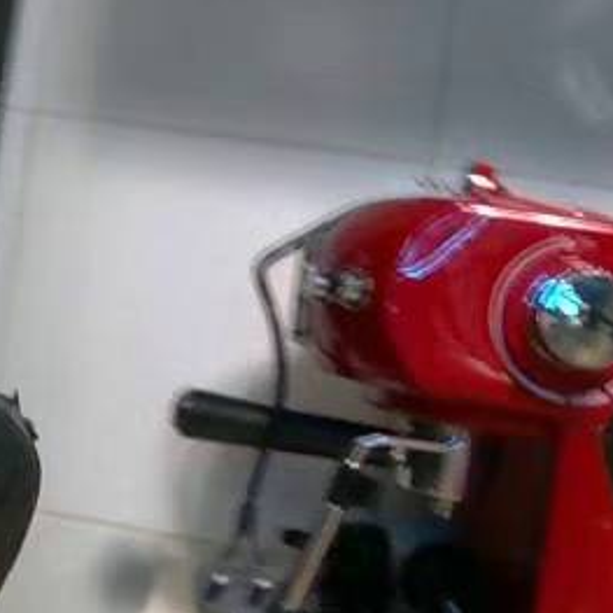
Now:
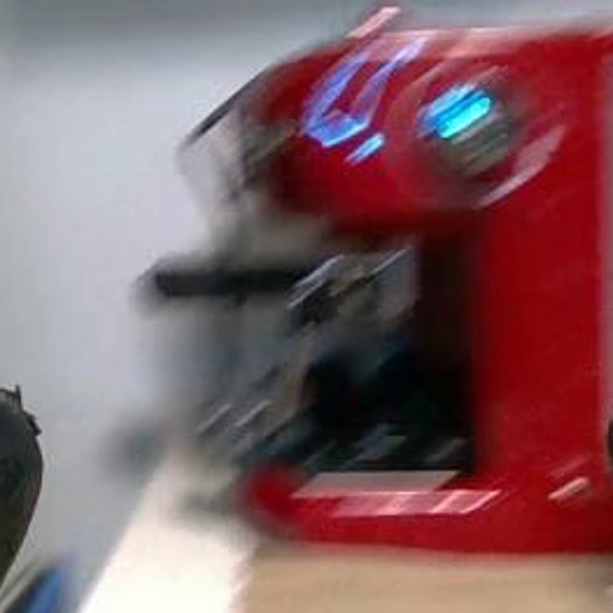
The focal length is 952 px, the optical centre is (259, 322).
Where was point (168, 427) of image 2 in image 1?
[169, 569]
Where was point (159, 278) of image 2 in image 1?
[194, 406]
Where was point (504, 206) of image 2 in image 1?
[596, 419]
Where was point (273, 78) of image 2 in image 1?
[366, 223]
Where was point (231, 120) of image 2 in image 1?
[310, 256]
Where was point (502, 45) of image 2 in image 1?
out of view
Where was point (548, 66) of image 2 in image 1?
out of view
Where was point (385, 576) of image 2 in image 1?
out of view
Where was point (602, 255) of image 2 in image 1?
out of view
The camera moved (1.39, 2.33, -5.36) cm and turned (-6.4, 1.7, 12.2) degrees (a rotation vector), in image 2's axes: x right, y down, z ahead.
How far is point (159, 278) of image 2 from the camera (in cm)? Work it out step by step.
Match in image 1: (194, 406)
Lens distortion: small
Without the rotation = (194, 406) rotated by (6.4, -1.7, -12.2) degrees = (174, 315)
Shift in y = 315 - 278 = 37 px
Pixels from centre = 315 - 322 = -7 px
Depth = (focal length * move down - pixels from centre * move ahead) / shift = (952 * 2.33 - (-7) * (-5.36)) / 37 = (2218.16 - 37.52) / 37 = 2180.64 / 37 = 58.9 cm
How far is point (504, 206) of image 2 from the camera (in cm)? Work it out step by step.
Match in image 1: (596, 419)
Lens distortion: small
Without the rotation = (596, 419) rotated by (6.4, -1.7, -12.2) degrees = (566, 243)
Shift in x = 566 - 504 = 62 px
Pixels from centre = 566 - 259 = 307 px
Depth = (focal length * move right - pixels from centre * move ahead) / shift = (952 * 1.39 - 307 * (-5.36)) / 62 = (1323.28 - (-1645.52)) / 62 = 2968.8 / 62 = 47.9 cm
